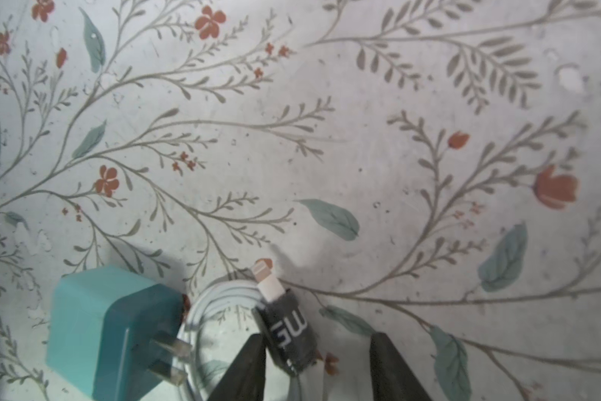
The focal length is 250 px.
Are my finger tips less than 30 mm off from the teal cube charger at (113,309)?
no
